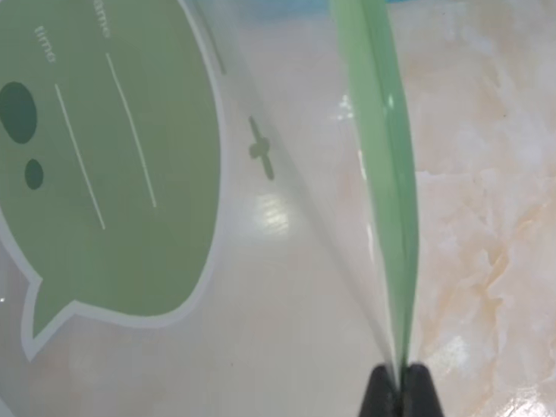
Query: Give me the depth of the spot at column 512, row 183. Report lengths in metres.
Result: About 0.281 m.
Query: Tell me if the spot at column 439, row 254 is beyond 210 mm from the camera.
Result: Yes
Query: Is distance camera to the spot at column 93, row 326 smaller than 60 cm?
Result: Yes
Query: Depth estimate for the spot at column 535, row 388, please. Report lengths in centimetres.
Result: Maybe 26.6 cm.
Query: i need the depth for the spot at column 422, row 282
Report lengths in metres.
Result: That's 0.265 m.
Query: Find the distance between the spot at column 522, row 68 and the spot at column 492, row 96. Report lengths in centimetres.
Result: Best guess: 3.2 cm.
